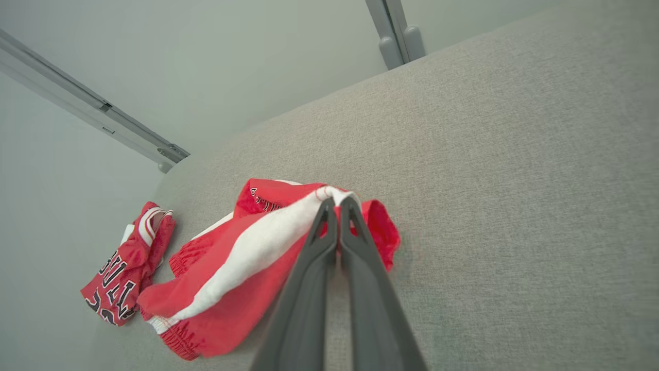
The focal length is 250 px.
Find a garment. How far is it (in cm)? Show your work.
Position in the image: (110, 292)
Edge pixels: (98, 314), (172, 212)
Size in the image = √((172 − 98)² + (314 − 212)²) = 126 px
Real size ≈ 20.2 cm
Distance from the camera = focal length × real size ÷ size in the image = 250 × 20.2 ÷ 126 = 40.1 cm
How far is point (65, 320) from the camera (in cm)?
66.2
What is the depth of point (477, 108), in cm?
27.3
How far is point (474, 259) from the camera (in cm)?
20.6
